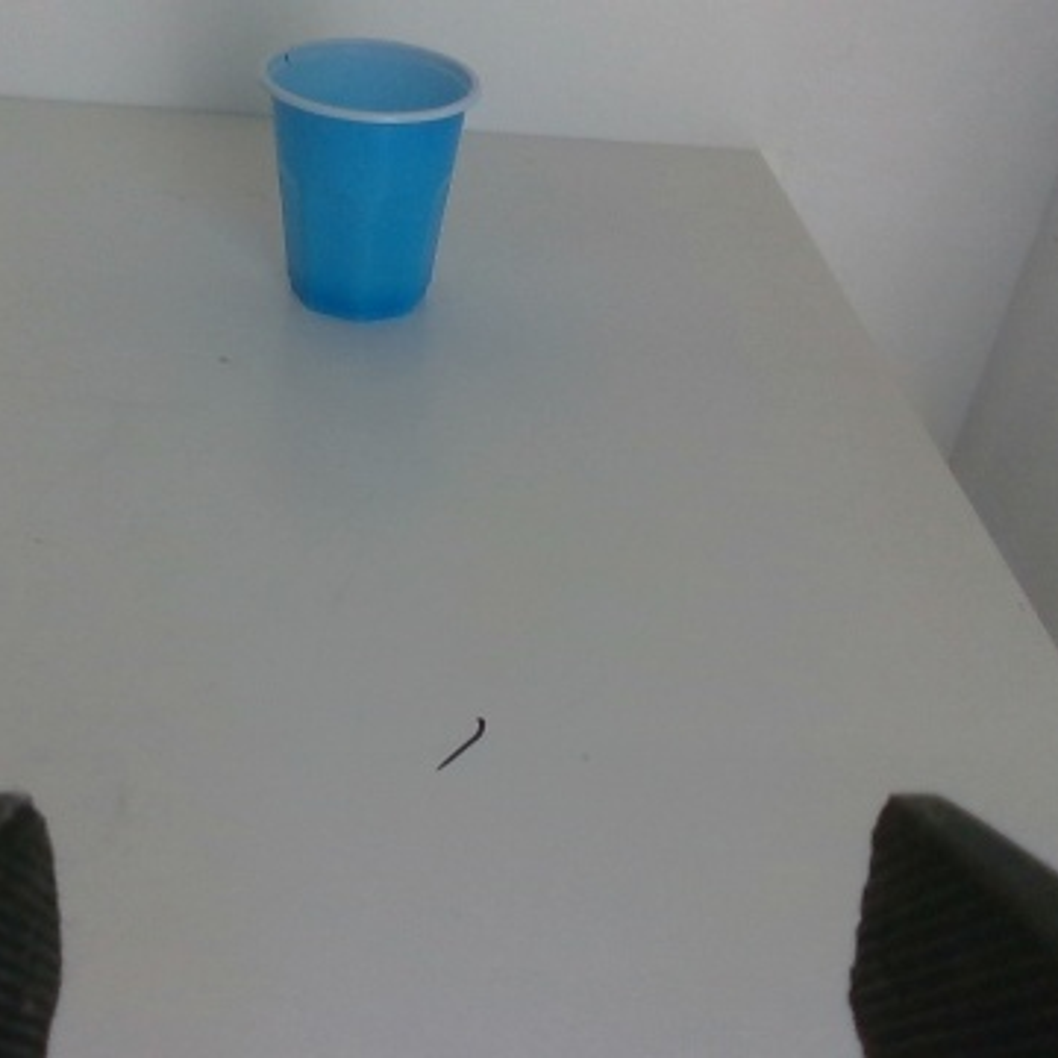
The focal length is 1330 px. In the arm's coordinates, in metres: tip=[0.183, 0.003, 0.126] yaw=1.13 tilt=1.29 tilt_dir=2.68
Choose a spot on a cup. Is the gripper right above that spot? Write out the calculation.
Cup: pixel (348, 263)
Where the gripper would land: below the picture
Error right in the picture ≈ -0.017 m
Error up in the picture ≈ 0.349 m
Picture right, in the arm's axes = (cos(yaw), sin(yaw)) = (cos(1.13), sin(1.13)) = (0.427, 0.904)
Picture up, in the arm's axes = (-sin(yaw), cos(yaw)) = (-0.904, 0.427)
Move = error right * picture right + error up * picture up = -0.017 * (0.427, 0.904) + 0.349 * (-0.904, 0.427) = (-0.323, 0.134) m
New position = tip + move = (0.183, 0.003) + (-0.323, 0.134) = (-0.140, 0.137) m
Length of the move = sqrt((-0.323)^2 + 0.134^2) = 0.350 m
Lined up (within 0.02 m)? 0.350 >= 0.02, so no
